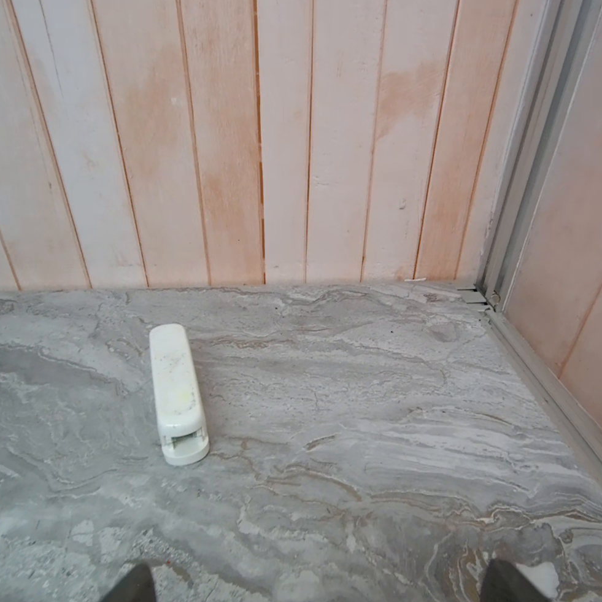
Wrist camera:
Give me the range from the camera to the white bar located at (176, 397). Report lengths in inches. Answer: 10.7 inches.
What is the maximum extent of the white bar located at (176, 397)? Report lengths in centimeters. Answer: 10.8 centimeters.
